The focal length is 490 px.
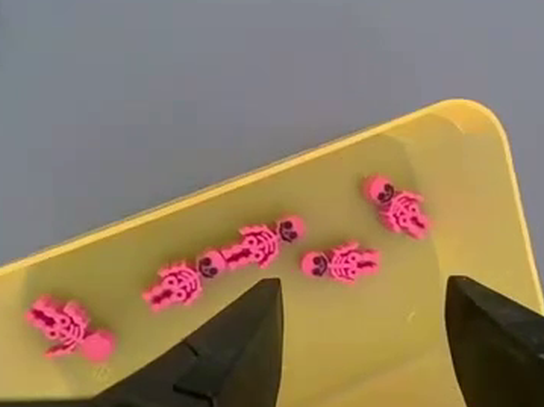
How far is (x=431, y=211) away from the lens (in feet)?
0.705

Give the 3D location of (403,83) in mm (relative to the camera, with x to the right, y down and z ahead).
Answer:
(58, -52, 215)

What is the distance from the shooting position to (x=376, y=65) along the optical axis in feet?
0.694

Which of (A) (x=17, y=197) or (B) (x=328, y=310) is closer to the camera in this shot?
(A) (x=17, y=197)

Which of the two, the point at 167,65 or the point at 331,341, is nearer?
the point at 167,65

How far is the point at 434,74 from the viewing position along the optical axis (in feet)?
0.709

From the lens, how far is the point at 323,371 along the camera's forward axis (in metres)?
0.223

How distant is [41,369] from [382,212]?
0.150m

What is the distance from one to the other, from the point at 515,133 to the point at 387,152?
0.068 m

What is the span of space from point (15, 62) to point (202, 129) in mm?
70

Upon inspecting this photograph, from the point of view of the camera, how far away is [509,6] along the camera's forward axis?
0.218 meters

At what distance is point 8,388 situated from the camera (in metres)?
0.172

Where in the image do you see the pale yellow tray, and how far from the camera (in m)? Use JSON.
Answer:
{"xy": [470, 182], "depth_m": 0.178}

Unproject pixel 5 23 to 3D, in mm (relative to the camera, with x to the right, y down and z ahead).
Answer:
(-95, -64, 188)

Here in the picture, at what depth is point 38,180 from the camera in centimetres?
19.6

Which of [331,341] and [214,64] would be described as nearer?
[214,64]

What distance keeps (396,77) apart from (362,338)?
118mm

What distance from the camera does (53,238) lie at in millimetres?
199
